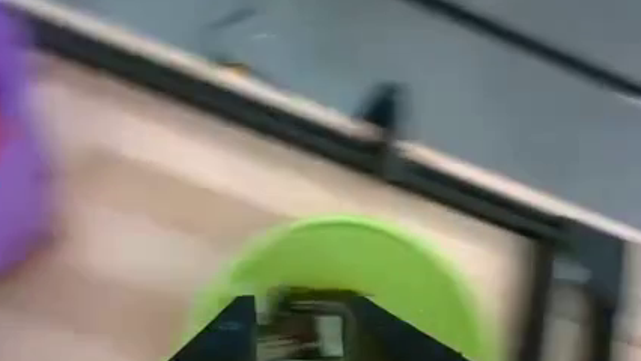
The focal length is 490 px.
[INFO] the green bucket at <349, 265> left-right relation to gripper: right
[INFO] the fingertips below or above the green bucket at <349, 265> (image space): below
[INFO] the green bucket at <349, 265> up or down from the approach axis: down
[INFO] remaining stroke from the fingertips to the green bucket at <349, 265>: 0.168 m
